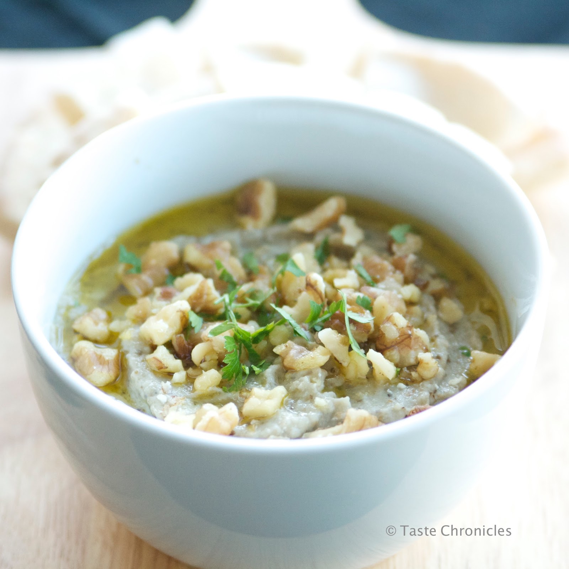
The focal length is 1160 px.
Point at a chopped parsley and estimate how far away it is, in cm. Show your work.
Pixel: (354, 317)
Opposite edges: (343, 291), (362, 357)
Apparent size = √((362 − 343)² + (357 − 291)²) = 69 px
True size ≈ 1.7 cm
Depth = focal length × true size / apparent size = 1160 × 1.7 / 69 = 28.6 cm
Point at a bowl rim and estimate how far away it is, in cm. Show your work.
Pixel: (298, 444)
Opposite edges: (31, 345), (545, 245)
Apparent size = √((545 − 31)² + (345 − 245)²) = 524 px
True size ≈ 11.2 cm
Depth = focal length × true size / apparent size = 1160 × 11.2 / 524 = 24.8 cm
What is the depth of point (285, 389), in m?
0.270
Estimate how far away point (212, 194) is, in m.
0.346
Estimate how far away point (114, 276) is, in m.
0.318
